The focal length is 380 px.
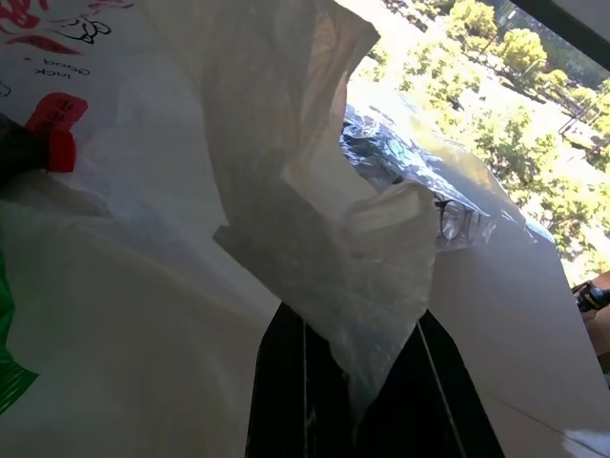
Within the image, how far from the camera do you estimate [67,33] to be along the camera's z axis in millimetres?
270

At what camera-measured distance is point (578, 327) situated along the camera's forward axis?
19.42 inches

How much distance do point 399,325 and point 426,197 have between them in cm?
3.4

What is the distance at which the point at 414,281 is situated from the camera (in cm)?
7.0

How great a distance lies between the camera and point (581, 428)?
37.6 centimetres

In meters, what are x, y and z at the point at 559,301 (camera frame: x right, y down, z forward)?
(0.362, 0.102, 0.512)

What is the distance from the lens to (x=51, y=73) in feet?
0.851

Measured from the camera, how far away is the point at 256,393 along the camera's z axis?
5.8cm

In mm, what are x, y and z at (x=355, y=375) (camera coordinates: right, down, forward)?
(10, 25, 62)

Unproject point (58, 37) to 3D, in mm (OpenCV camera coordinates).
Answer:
(-173, -137, 268)

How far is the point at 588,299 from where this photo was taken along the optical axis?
0.587 m

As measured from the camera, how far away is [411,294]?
6.8cm

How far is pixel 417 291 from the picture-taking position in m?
0.069

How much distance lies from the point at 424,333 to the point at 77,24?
326 millimetres
